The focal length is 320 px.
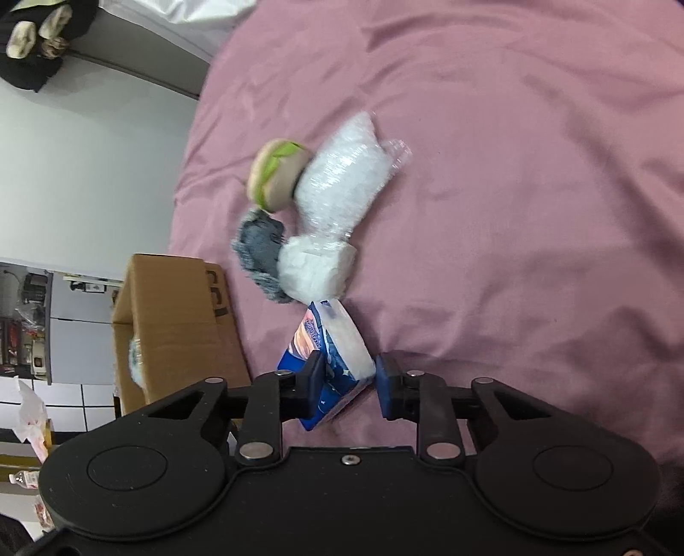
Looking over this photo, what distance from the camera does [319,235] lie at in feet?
0.592

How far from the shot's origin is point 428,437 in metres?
0.063

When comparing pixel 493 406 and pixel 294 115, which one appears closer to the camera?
pixel 493 406

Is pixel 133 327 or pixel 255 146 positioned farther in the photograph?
pixel 133 327

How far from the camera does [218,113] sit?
36.3 centimetres

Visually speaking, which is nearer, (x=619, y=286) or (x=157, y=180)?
(x=619, y=286)

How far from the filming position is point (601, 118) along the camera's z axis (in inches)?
3.38

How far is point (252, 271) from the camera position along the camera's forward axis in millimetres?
189

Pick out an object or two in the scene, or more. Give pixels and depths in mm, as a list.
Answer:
- blue tissue pack [328,359]: 139 mm
- cardboard box [170,324]: 226 mm

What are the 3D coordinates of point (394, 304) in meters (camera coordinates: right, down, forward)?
(0.023, 0.012, 0.168)

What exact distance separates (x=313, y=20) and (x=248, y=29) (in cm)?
18.7

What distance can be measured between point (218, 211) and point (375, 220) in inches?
8.11

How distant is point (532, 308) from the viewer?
119mm

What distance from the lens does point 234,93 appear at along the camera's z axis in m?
0.343

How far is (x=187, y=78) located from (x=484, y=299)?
1576 millimetres

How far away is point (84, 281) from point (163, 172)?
0.652 meters

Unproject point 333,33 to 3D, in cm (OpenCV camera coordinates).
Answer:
(-1.6, -23.5, 23.4)

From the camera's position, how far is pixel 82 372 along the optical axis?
166.7 cm
